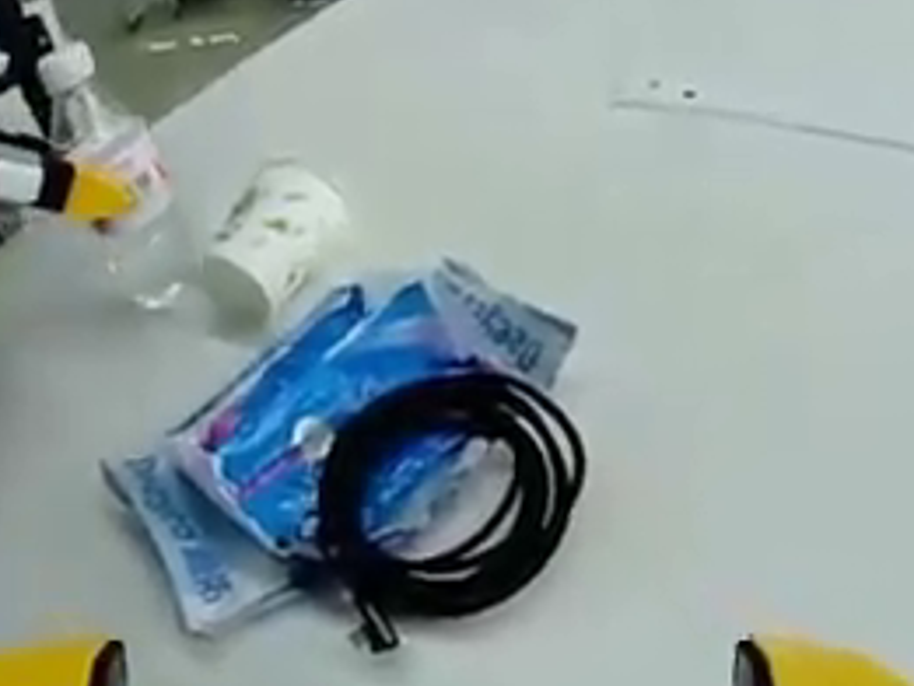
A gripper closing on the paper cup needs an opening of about 0.059 meters.
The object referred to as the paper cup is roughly 0.097 meters long.
